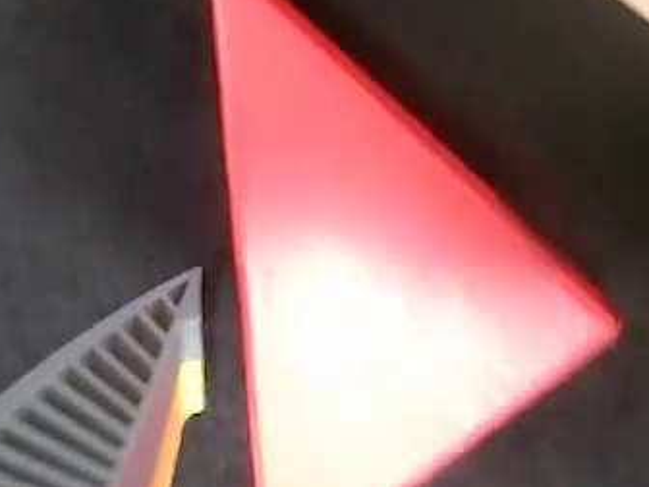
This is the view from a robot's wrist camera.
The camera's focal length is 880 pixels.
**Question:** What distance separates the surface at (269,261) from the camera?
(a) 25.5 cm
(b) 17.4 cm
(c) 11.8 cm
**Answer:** c

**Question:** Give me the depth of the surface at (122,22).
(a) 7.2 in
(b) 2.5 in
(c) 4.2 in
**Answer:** c

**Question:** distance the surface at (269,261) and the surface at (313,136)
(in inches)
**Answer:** 0.7 in

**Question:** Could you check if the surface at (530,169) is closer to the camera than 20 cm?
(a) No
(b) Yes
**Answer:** b

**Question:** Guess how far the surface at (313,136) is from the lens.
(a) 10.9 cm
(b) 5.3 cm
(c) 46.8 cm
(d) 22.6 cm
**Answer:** a

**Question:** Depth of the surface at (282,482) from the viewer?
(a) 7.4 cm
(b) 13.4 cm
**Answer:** b

